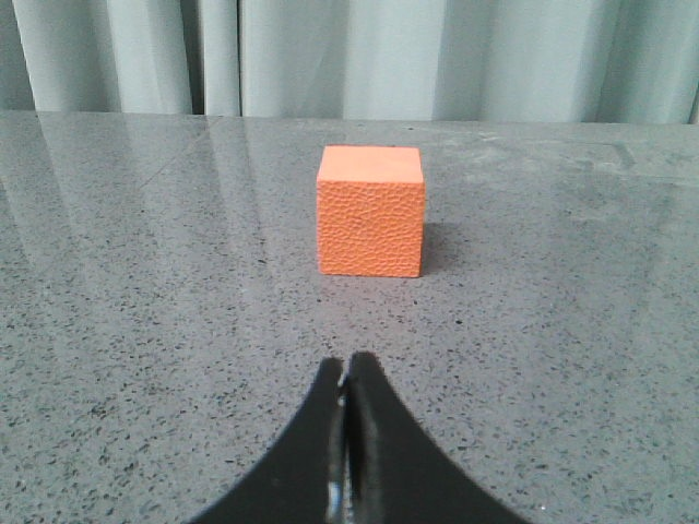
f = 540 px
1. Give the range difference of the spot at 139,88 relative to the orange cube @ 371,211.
35.8 centimeters
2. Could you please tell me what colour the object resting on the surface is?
Bright orange.
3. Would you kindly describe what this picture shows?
An orange cube sits on a speckled grey surface in front of a pale, vertically ridged backdrop, with dark gripper tips visible at the bottom.
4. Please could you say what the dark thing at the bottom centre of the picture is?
It appears to be the tips of the gripper's fingers.
